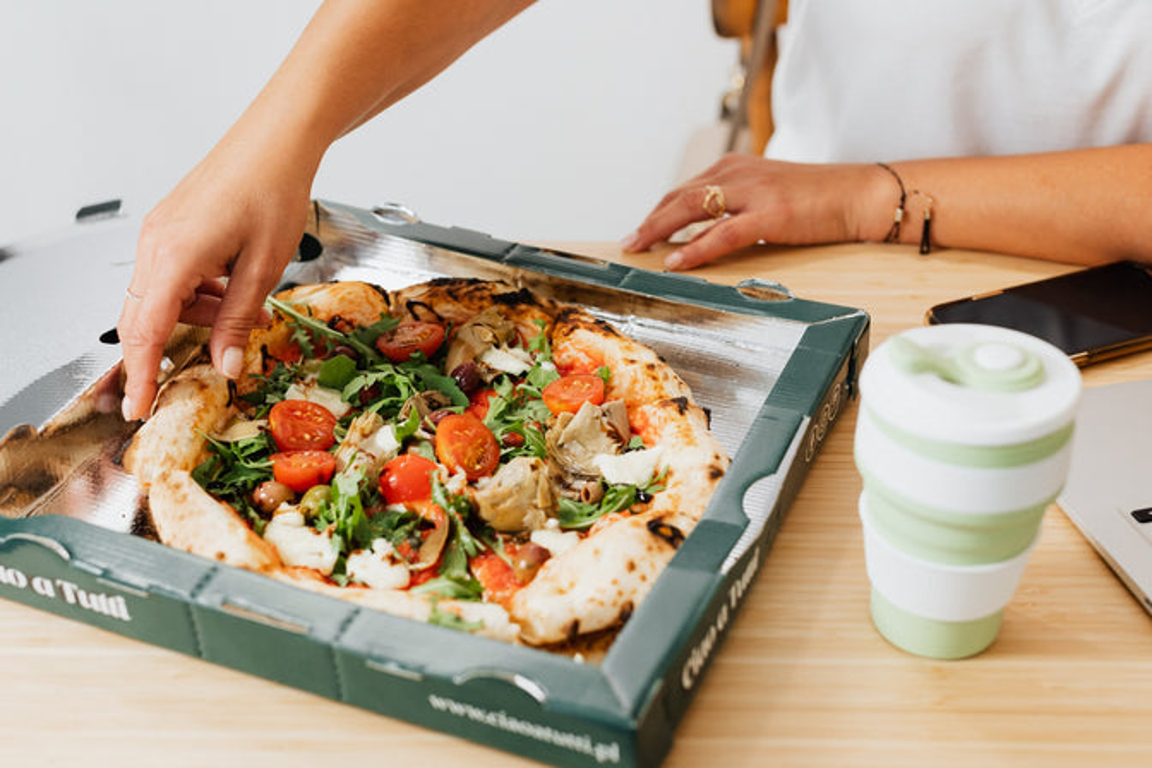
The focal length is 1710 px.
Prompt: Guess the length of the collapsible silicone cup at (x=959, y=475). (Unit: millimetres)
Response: about 134 millimetres

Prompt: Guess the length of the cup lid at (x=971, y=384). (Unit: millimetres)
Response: about 87 millimetres

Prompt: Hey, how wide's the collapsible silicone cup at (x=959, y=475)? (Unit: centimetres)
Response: about 8.3 centimetres

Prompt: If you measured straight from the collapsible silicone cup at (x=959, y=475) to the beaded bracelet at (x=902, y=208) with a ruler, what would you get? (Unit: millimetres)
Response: about 464 millimetres

